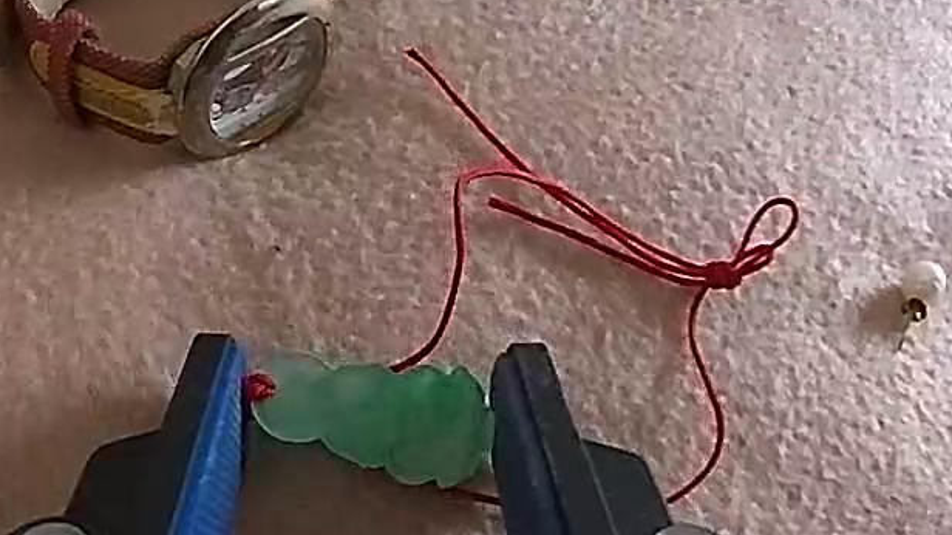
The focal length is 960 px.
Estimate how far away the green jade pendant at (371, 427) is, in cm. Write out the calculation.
Physical size ≈ 1.4 cm
Opposite edges: (367, 469), (378, 363)
Size in pixels = √((378 - 367)² + (469 - 363)²) = 107 px
Distance = focal length × physical size / size in pixels = 960 × 1.4 / 107 = 12.6 cm
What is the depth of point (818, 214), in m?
0.160
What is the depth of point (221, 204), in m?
0.147
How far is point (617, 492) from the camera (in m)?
0.090
